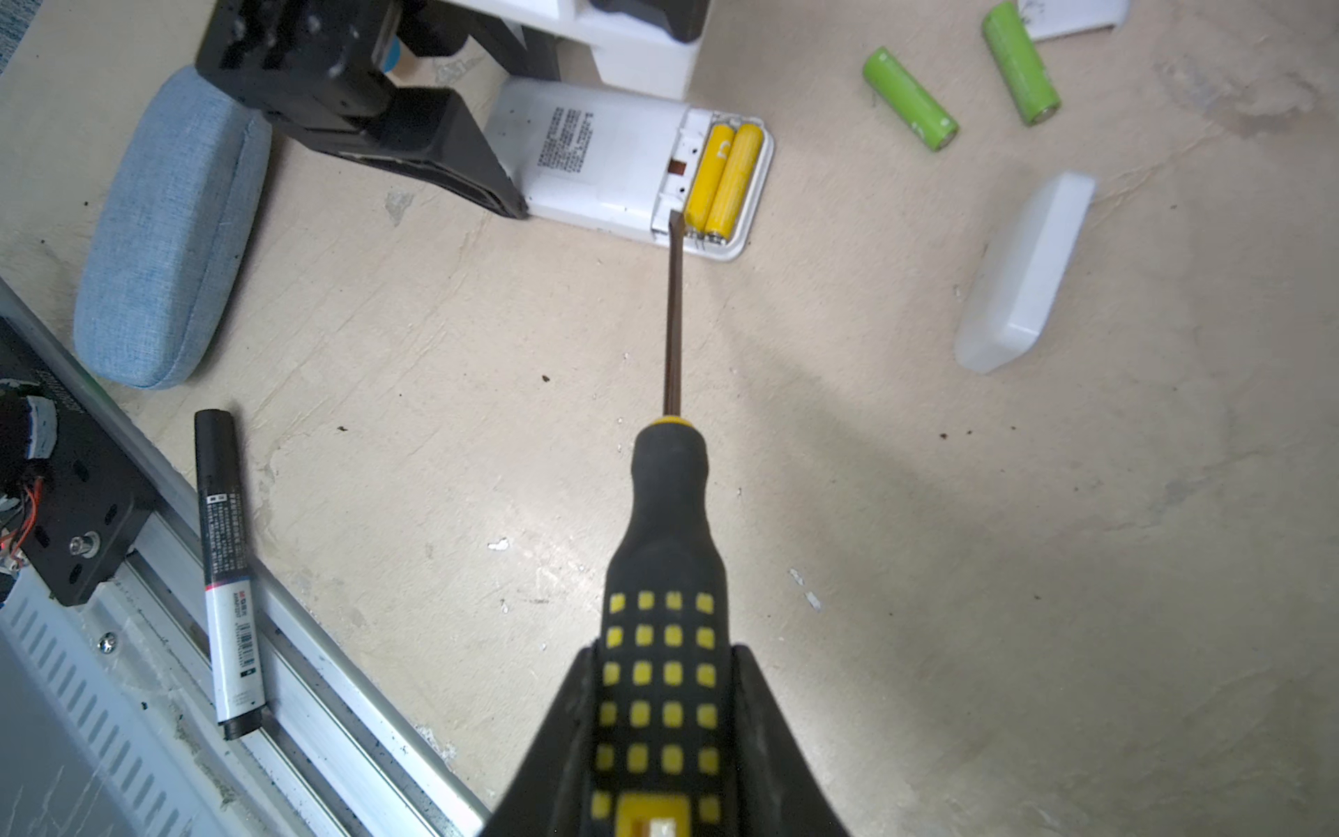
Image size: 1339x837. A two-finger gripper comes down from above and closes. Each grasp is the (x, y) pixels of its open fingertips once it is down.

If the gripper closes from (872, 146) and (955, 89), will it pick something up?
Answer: Yes

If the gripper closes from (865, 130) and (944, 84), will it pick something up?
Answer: Yes

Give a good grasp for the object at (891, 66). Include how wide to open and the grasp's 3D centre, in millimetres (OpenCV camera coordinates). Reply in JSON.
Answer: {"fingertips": [[870, 135], [939, 79]], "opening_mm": 31, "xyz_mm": [95, -111, 184]}

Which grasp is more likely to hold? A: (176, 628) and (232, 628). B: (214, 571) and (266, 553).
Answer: B

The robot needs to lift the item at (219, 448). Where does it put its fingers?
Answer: [[199, 621], [290, 564]]

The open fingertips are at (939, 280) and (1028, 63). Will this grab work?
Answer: No

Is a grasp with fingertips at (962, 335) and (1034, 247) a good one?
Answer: No

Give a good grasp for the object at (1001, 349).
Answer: [[942, 274], [1057, 308]]

